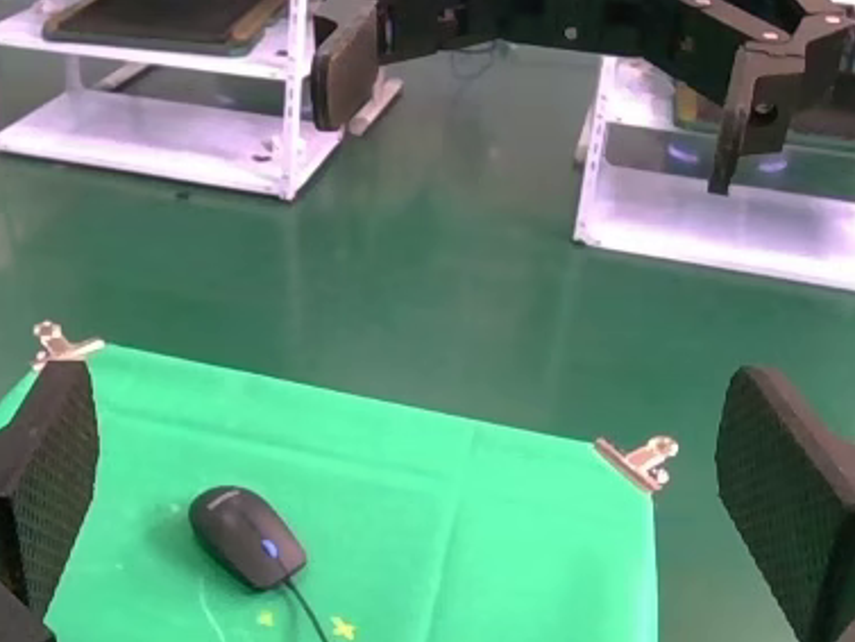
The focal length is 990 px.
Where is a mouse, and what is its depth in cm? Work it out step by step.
Position in the image: (241, 531)
Opposite edges: (219, 561), (272, 508)
Size in pixels = sqrt((272 - 219)^2 + (561 - 508)^2) = 75 px
Actual size ≈ 9.3 cm
Distance = focal length * actual size / size in pixels = 990 * 9.3 / 75 = 122.8 cm
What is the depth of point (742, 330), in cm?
226.8
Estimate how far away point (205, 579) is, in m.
1.246
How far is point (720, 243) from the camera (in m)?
2.548
